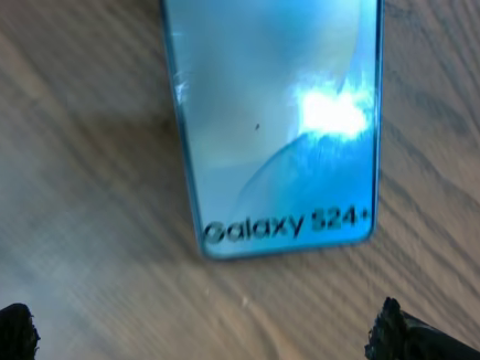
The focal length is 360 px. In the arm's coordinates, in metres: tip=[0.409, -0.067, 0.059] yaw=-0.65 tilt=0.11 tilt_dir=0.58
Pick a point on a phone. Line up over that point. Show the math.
Phone: at (276, 60)
Where the gripper would land: (202, 230)
Error right in the image ≈ 0.027 m
Error up in the image ≈ 0.067 m
Image right, in the arm's axes = (cos(yaw), sin(yaw)) = (cos(-0.65), sin(-0.65)) = (0.796, -0.605)
Image up, in the arm's axes = (-sin(yaw), cos(yaw)) = (0.605, 0.796)
Move = error right × image right + error up × image up = 0.027 × (0.796, -0.605) + 0.067 × (0.605, 0.796) = (0.062, 0.037) m
New position = tip + move = (0.409, -0.067) + (0.062, 0.037) = (0.471, -0.030) m
Distance to move = √(0.062² + 0.037²) = 0.072 m
Lined up before the move (within 0.02 m)? 0.072 ≥ 0.02, so no
